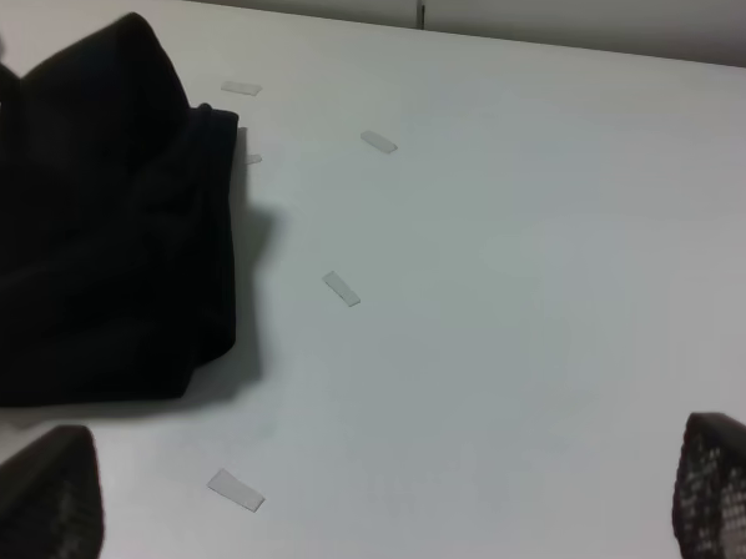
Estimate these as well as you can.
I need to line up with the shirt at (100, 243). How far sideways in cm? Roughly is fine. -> left: 14
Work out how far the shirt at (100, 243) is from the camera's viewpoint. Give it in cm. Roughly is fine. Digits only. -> 40
